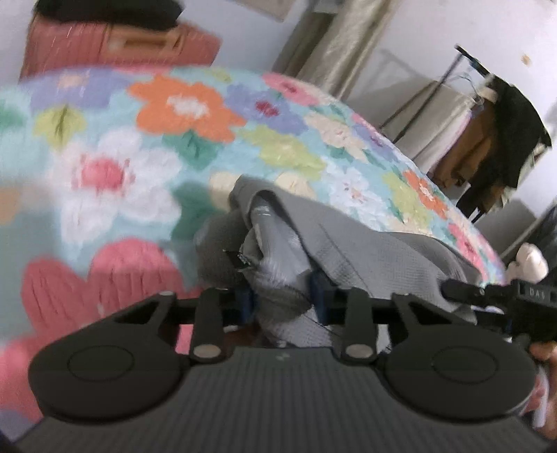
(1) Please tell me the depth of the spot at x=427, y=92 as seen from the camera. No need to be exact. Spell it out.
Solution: Ninety-four centimetres
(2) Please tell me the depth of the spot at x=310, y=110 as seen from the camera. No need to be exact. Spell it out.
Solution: Fifty-three centimetres
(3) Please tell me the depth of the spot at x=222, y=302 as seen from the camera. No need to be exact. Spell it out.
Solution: Nine centimetres
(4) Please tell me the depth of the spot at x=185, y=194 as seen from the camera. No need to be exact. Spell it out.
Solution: Twenty-one centimetres
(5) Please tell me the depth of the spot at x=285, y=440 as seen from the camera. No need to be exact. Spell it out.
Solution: Three centimetres
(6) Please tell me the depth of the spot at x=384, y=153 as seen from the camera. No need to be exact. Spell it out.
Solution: Sixty-one centimetres
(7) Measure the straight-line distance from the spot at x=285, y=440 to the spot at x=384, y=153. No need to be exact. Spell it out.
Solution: Sixty-six centimetres
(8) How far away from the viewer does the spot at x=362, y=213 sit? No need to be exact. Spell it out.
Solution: Thirty-four centimetres
